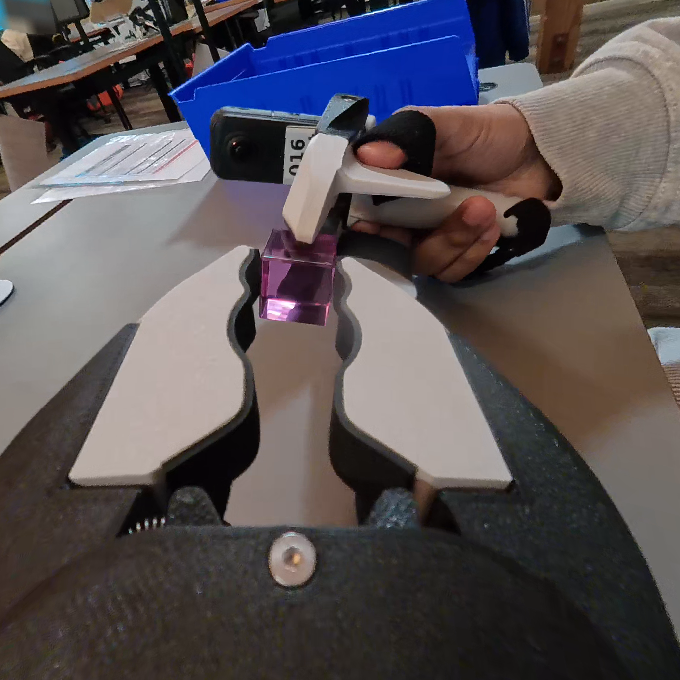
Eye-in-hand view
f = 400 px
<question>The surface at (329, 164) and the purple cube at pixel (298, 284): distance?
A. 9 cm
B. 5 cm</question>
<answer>B. 5 cm</answer>
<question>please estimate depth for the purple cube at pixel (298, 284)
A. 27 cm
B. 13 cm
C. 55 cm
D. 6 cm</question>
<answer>B. 13 cm</answer>
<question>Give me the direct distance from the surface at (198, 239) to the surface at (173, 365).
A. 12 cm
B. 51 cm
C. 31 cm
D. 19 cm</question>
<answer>C. 31 cm</answer>
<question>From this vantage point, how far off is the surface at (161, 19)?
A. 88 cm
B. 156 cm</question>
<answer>A. 88 cm</answer>
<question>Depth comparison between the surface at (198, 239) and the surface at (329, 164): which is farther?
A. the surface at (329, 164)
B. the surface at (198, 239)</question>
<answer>B. the surface at (198, 239)</answer>
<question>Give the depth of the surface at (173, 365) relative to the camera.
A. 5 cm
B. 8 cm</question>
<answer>B. 8 cm</answer>
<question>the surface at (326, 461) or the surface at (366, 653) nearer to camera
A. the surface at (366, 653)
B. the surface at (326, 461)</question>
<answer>A. the surface at (366, 653)</answer>
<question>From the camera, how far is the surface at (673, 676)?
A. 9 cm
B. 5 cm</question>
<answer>B. 5 cm</answer>
